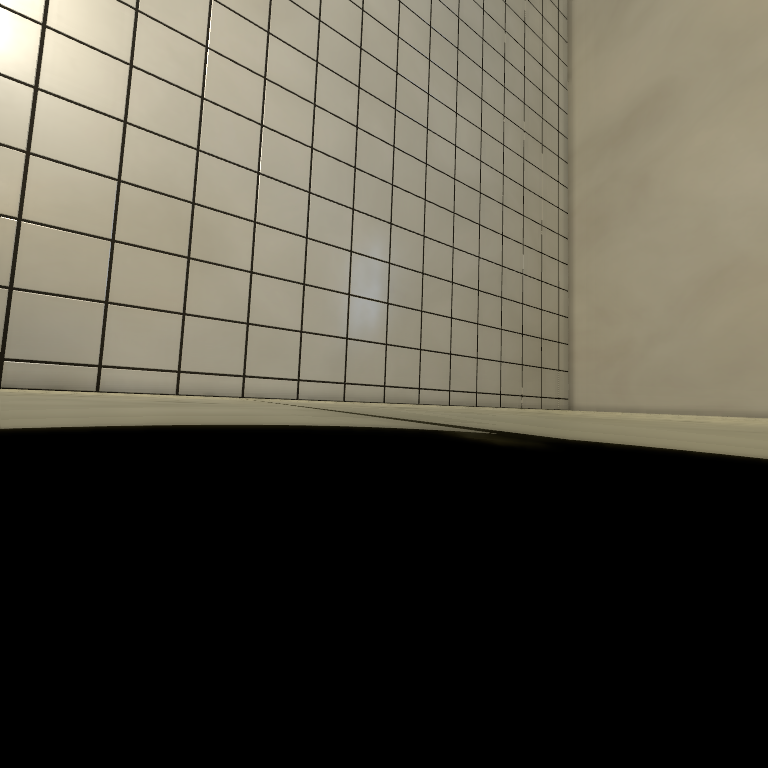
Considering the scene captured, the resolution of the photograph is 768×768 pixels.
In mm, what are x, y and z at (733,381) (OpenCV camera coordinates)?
(1223, -9, 1009)

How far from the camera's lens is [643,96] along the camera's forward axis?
1.294 m

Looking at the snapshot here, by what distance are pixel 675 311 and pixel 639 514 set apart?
58.49 inches

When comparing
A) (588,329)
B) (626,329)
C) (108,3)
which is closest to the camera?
(108,3)

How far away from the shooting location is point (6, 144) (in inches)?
22.83

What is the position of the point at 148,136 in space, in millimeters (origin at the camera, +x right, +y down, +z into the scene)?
(-564, -593, 691)

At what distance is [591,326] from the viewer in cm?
141.9

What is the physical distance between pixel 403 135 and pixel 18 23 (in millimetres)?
957

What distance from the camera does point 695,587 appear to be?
0.287 feet

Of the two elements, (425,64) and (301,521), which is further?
(425,64)

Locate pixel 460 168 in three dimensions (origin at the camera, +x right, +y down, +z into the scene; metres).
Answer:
(0.314, -0.884, 1.184)

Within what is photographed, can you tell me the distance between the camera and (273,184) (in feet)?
2.709

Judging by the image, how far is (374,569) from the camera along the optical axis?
0.296 ft

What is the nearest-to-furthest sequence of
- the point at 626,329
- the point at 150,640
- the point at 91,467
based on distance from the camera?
the point at 150,640 < the point at 91,467 < the point at 626,329

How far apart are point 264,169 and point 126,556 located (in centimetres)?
101.3

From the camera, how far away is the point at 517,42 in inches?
55.20

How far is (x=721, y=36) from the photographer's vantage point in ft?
3.578

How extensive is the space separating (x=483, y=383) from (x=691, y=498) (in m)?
1.046

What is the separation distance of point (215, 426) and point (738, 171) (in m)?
1.800

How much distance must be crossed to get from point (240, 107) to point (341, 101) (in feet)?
1.100

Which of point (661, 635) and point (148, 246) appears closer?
point (661, 635)

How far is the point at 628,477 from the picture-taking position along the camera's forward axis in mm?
232

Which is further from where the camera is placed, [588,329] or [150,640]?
[588,329]
